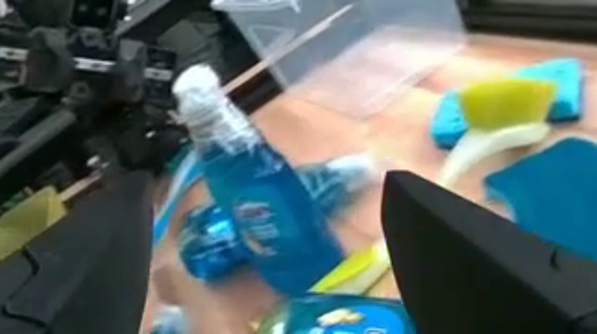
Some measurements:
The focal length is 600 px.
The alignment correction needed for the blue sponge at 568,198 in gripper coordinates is 183 millimetres right and 117 millimetres down.
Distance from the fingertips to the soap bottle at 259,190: 272 millimetres.
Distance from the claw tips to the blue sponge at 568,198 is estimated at 293 millimetres.
